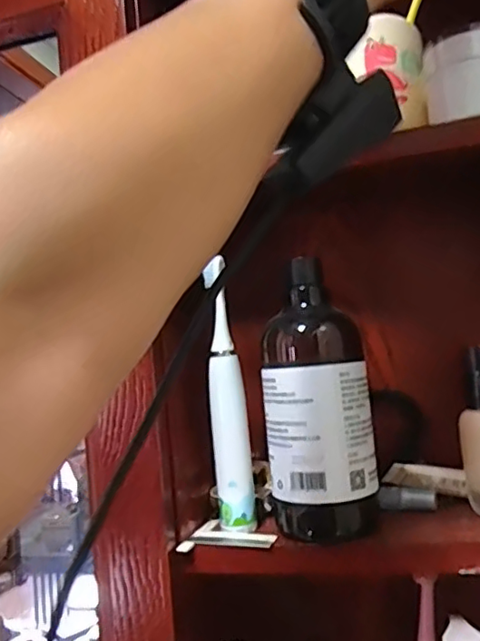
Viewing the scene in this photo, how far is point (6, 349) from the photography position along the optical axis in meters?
0.14

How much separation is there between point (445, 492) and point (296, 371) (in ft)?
0.46

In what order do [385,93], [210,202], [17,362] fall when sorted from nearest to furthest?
[17,362] < [210,202] < [385,93]

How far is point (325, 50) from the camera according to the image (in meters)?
0.22

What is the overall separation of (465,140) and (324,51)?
0.525 feet

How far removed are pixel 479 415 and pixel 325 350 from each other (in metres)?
0.11

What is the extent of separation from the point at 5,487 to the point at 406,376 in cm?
34.4

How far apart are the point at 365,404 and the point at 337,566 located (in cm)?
9.9

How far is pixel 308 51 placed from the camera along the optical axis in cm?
21.4

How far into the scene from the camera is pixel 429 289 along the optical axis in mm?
450

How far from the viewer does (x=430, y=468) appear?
15.64 inches

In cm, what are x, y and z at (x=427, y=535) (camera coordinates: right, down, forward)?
(11.5, 13.1, 35.4)

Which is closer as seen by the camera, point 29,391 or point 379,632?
point 29,391

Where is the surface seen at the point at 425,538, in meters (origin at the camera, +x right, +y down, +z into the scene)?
(0.112, 0.132, 0.350)

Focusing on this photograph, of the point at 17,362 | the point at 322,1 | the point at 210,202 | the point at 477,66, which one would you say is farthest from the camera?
the point at 477,66

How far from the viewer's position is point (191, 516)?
42.7 cm

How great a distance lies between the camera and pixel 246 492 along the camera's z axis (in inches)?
15.22

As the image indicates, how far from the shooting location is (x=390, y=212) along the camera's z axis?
0.47 meters

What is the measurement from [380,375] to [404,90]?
0.20m

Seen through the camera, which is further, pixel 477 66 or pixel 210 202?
pixel 477 66

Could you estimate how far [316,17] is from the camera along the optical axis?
21.4 centimetres

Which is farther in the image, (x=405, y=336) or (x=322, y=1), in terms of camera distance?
(x=405, y=336)

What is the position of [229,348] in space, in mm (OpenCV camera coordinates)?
(-8, 19, 402)
